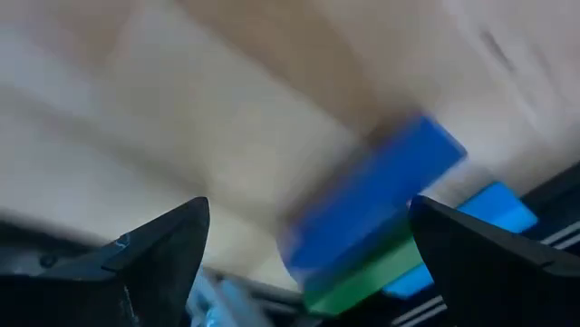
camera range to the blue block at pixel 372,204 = 117 mm
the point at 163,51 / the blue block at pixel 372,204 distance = 90 mm
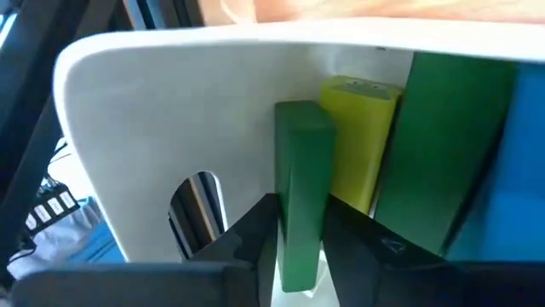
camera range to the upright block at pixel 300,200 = 89 mm
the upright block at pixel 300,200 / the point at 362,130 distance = 32 mm
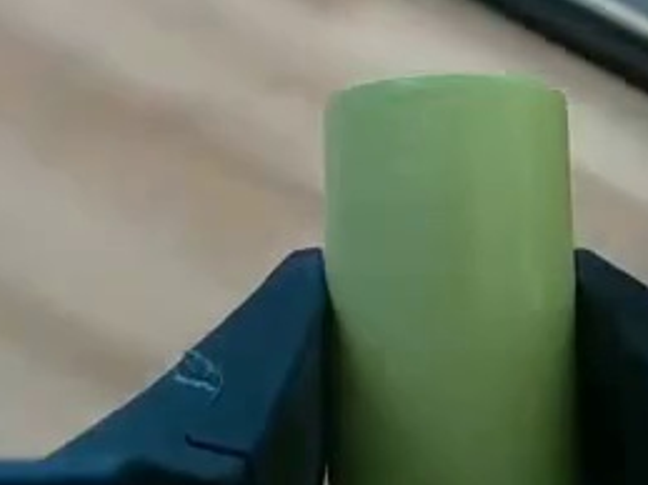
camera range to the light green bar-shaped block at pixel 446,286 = 87 mm
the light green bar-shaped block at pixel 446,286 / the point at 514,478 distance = 21 mm
